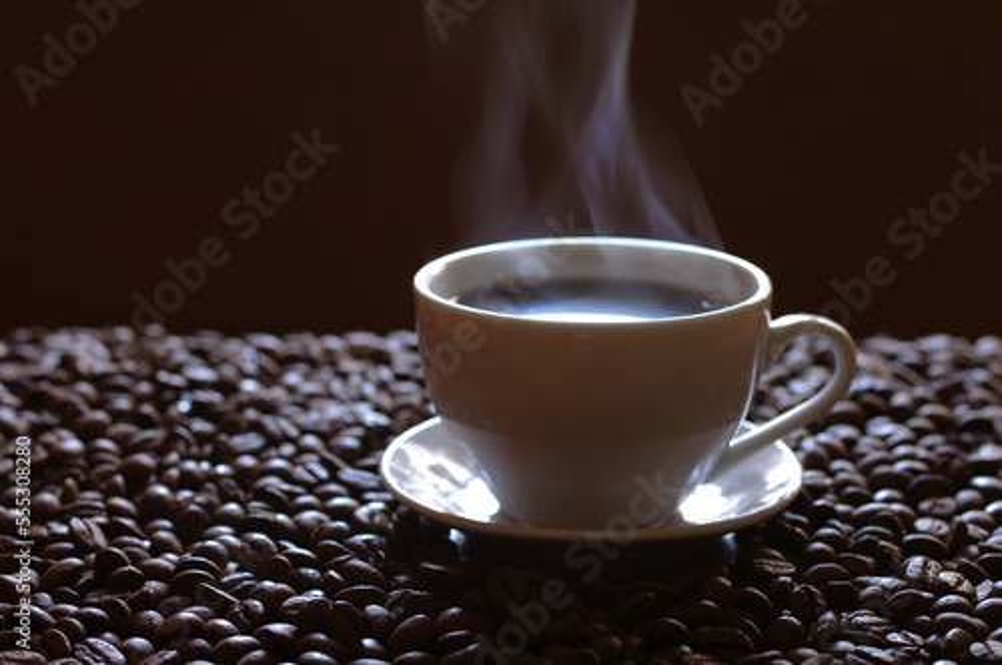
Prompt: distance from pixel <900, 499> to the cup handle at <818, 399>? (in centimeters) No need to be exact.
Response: approximately 4cm

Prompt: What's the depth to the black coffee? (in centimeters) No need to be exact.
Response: approximately 49cm

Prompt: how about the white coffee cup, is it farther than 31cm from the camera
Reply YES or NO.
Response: YES

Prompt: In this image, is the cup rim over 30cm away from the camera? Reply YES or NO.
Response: YES

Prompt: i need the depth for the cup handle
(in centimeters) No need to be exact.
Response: approximately 48cm

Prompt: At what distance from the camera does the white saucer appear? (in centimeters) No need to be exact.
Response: approximately 48cm

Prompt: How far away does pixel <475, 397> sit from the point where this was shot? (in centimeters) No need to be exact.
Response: approximately 46cm

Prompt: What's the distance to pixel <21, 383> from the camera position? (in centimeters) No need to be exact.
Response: approximately 57cm

